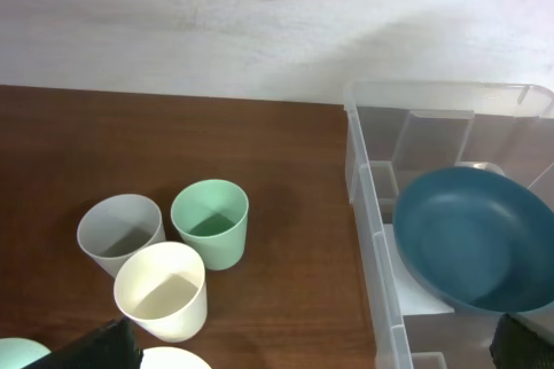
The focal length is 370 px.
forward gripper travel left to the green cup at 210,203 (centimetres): 30.4
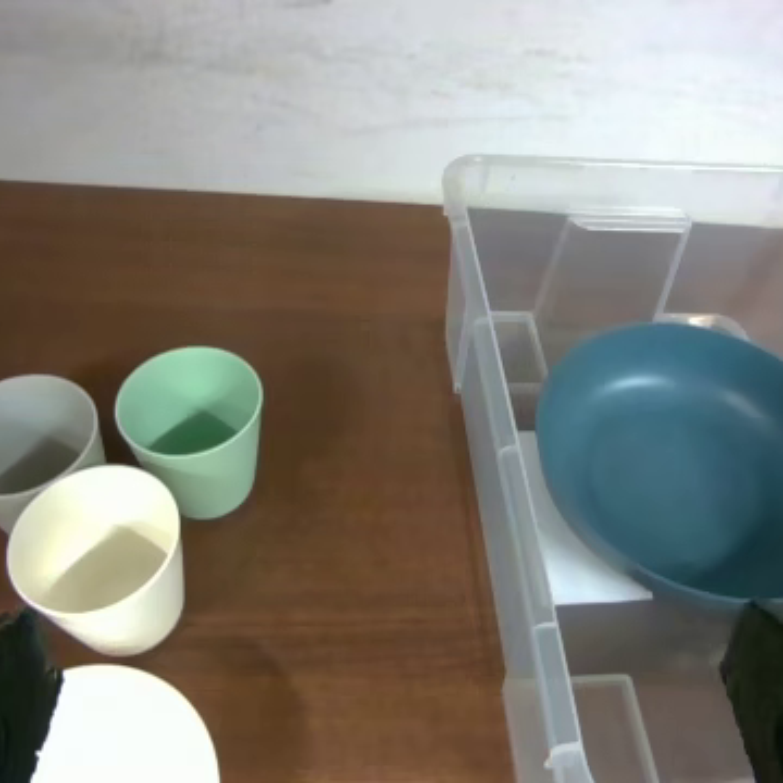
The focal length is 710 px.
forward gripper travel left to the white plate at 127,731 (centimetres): 15.4
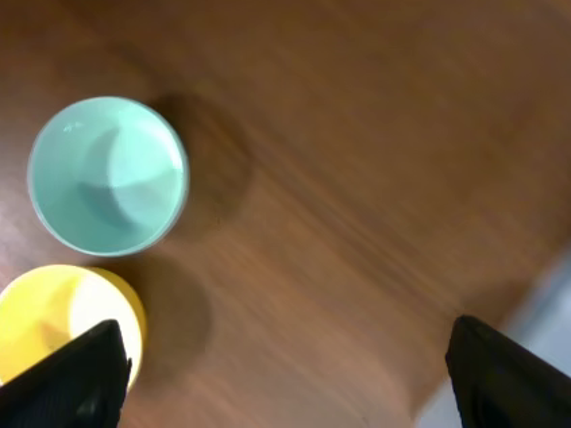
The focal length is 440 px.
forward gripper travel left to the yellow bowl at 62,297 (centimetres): 22.2
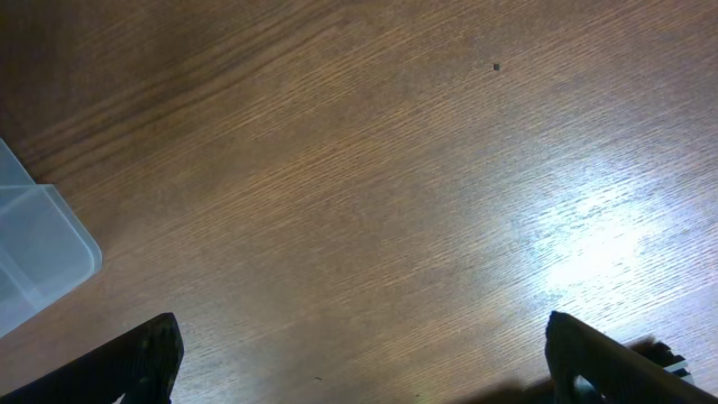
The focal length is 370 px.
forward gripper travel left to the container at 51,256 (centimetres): 16.3
